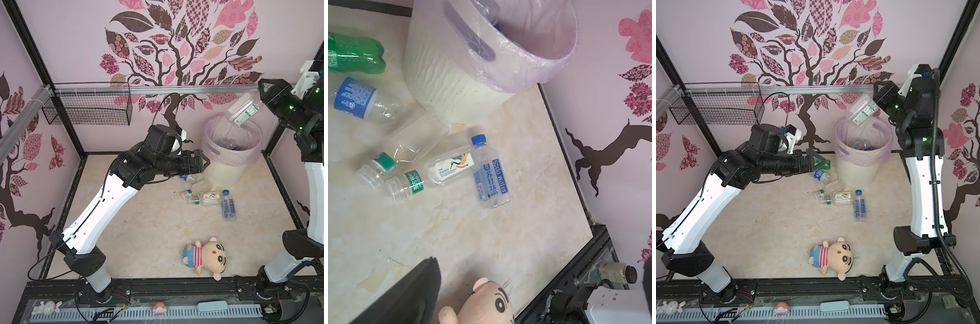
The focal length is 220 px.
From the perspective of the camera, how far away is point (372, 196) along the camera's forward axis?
0.45 meters

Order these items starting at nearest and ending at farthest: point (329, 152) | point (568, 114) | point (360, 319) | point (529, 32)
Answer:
point (360, 319)
point (329, 152)
point (529, 32)
point (568, 114)

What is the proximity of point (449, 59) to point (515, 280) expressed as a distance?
46.5 cm

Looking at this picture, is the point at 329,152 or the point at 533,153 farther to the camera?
the point at 533,153

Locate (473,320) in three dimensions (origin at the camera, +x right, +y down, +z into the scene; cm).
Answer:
(-2.2, 24.6, 39.7)

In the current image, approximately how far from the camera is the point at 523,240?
562 millimetres

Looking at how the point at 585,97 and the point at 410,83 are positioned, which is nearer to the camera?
the point at 410,83

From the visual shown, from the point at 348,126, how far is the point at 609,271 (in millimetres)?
727

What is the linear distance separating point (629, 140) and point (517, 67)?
0.46m

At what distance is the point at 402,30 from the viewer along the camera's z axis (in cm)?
54.3

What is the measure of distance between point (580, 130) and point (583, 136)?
0.91 inches

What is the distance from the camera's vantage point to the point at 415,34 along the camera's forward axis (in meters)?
0.39

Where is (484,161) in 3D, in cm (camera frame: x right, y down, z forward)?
(-0.7, -0.3, 49.9)

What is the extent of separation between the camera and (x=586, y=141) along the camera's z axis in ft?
2.28

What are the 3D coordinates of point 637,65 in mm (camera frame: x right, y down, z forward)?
(394, -243, 498)

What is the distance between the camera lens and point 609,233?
71.2 centimetres

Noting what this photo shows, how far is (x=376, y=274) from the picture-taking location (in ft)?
1.40

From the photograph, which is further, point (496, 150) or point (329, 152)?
point (496, 150)

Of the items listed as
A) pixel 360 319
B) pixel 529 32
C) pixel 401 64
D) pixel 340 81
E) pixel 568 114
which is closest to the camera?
pixel 360 319

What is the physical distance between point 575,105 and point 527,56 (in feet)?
1.58

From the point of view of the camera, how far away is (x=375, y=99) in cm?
42.9

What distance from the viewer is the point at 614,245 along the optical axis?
0.70 m

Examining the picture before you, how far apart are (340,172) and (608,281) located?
0.71 metres
